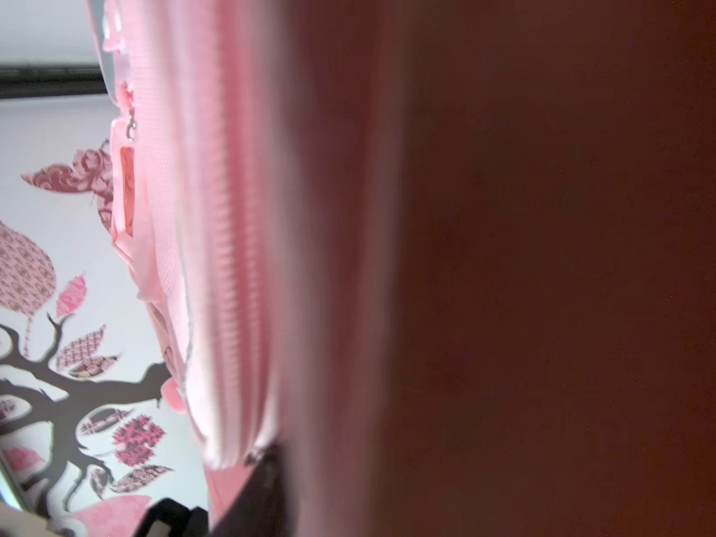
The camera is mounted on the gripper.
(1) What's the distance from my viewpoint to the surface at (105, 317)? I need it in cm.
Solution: Around 57.4 cm.
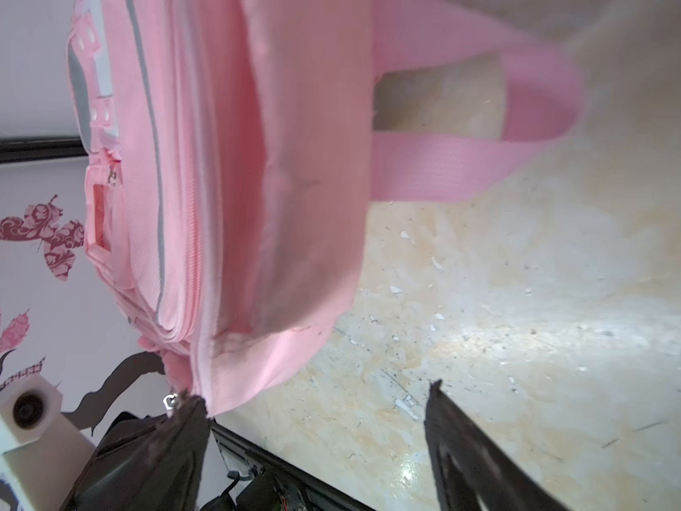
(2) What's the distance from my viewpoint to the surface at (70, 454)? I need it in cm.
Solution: Around 19.2 cm.
